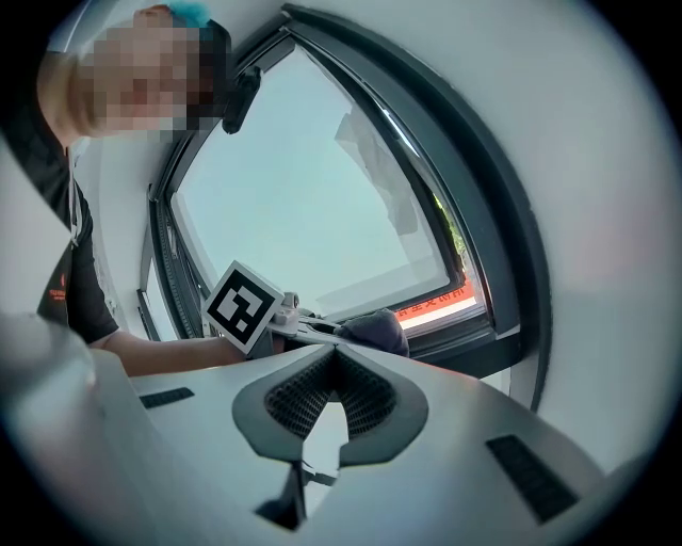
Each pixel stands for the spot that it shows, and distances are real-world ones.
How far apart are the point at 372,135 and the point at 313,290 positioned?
380 millimetres

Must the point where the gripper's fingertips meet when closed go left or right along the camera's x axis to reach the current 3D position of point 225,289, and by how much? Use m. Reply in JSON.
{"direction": "left", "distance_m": 0.102}

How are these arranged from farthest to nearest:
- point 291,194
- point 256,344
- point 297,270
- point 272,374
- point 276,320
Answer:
point 297,270, point 291,194, point 276,320, point 256,344, point 272,374

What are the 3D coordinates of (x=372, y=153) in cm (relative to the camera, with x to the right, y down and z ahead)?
(5.5, -19.9, 23.8)

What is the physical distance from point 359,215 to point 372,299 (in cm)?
20.3

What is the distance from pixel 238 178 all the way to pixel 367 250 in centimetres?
44.7

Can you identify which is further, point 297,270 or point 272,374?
point 297,270

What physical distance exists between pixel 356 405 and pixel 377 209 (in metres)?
0.33

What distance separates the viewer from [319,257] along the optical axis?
40.5cm

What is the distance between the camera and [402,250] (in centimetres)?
33.9

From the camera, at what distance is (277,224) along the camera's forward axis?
0.41 meters

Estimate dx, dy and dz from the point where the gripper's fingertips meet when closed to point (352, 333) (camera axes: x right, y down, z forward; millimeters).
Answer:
(20, 21, 71)

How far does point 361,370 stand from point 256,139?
1.868 feet

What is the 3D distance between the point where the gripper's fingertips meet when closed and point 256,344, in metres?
0.07

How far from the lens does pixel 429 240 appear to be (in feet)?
1.00

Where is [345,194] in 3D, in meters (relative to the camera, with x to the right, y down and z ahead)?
(0.012, -0.166, 0.339)

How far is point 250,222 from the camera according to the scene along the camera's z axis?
43.9cm

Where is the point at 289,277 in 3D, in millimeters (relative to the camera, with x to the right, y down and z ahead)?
(-148, 25, 451)

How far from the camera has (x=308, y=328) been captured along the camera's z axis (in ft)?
0.56

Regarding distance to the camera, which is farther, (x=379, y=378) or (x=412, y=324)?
(x=412, y=324)

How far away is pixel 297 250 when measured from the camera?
0.42 m

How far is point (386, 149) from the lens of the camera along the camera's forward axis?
239 mm

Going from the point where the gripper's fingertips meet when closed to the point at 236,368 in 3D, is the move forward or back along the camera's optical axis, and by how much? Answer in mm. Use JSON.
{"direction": "back", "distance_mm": 40}

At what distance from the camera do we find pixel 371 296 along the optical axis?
1.294 feet

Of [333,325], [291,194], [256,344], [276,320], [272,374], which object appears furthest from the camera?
[291,194]

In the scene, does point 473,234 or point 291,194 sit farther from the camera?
point 291,194

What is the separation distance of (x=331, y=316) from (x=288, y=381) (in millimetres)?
380
